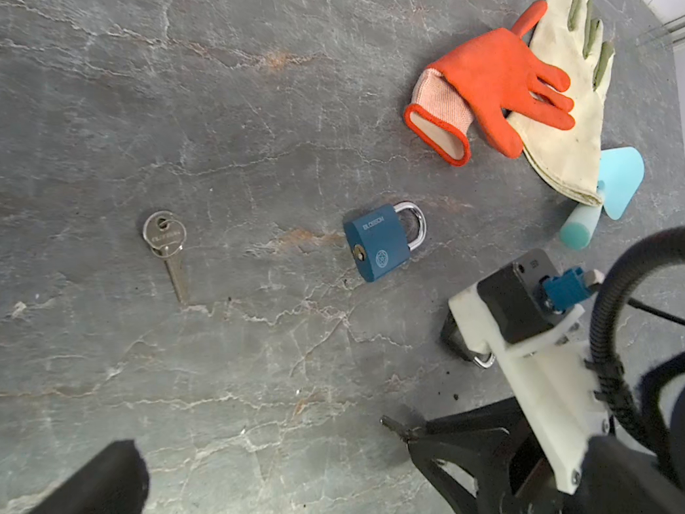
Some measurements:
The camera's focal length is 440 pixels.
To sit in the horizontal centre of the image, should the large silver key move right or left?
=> right
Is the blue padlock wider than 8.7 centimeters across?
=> No.
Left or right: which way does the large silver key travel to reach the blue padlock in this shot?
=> right
